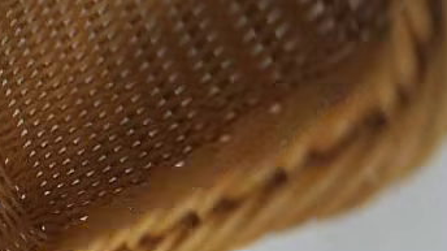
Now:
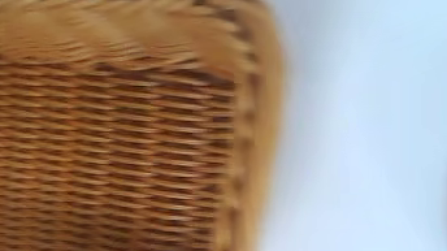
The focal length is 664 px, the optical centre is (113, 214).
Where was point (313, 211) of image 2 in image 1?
out of view
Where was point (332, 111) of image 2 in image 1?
out of view
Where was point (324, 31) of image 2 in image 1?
out of view
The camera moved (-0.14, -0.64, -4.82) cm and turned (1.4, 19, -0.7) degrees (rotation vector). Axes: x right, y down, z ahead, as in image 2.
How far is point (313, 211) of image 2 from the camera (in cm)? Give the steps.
Match in image 1: out of view, so can't triangulate
Depth by eye: about 29.0 cm
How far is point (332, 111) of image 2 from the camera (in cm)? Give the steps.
Match in image 1: out of view, so can't triangulate
Depth by eye: about 27.9 cm
